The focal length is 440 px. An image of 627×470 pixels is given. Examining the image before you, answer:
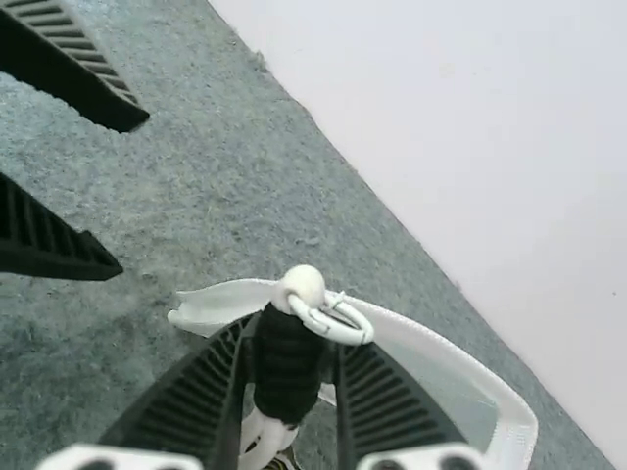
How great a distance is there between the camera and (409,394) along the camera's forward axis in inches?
3.68

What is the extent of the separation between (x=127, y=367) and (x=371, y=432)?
0.770 feet

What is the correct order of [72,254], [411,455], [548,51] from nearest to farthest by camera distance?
[411,455] < [72,254] < [548,51]

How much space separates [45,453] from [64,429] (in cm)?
1.4

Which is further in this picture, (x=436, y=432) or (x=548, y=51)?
(x=548, y=51)

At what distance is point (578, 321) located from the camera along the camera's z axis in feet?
1.510

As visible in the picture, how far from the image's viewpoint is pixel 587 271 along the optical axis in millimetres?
443

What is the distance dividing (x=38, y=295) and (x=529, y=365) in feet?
1.588

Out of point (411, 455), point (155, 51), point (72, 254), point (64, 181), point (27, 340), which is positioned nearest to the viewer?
point (411, 455)

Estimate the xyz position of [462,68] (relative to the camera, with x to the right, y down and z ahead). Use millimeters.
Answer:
(147, -176, 466)

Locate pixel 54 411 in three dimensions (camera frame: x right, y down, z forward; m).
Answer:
(-0.147, 0.096, 0.242)

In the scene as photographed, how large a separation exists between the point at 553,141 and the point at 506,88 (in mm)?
70

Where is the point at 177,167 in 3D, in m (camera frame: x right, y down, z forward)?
(-0.134, -0.062, 0.408)

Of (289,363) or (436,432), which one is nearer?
(436,432)

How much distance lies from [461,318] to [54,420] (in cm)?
39.6

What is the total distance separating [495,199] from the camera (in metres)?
0.479

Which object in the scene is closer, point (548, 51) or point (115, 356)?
point (115, 356)

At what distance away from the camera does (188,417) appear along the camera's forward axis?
0.283 feet

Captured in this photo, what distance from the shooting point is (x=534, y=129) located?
1.444ft

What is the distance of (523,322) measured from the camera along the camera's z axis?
1.624ft

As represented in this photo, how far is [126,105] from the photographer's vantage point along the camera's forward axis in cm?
13.4

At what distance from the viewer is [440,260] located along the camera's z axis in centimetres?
53.5

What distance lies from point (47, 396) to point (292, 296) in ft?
0.672
